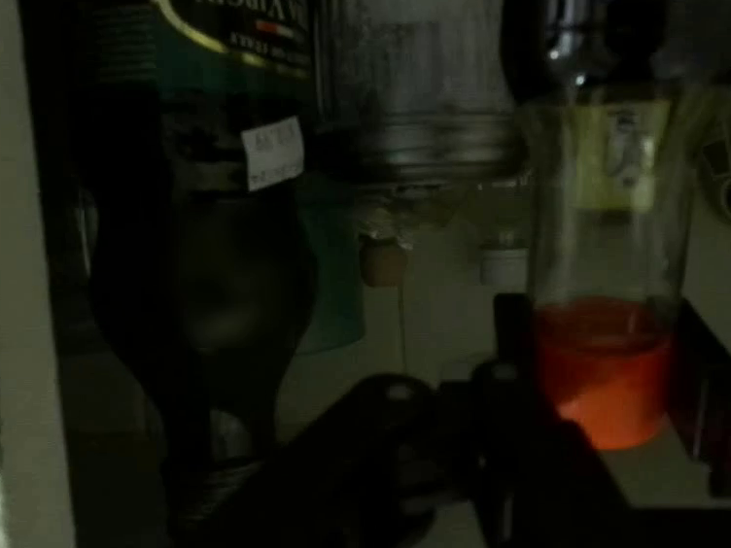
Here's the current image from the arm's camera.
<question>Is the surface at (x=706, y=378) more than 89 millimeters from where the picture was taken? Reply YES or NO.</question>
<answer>YES</answer>
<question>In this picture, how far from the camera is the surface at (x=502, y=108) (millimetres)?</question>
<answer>~217 millimeters</answer>
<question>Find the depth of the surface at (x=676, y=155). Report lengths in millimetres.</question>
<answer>~125 millimeters</answer>
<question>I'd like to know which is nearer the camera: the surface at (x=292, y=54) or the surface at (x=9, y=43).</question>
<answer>The surface at (x=9, y=43)</answer>
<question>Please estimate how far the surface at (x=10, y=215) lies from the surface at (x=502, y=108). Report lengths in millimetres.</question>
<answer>~136 millimeters</answer>
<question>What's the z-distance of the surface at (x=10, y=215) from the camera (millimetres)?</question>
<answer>~147 millimeters</answer>
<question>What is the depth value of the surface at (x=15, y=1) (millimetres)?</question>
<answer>~148 millimeters</answer>
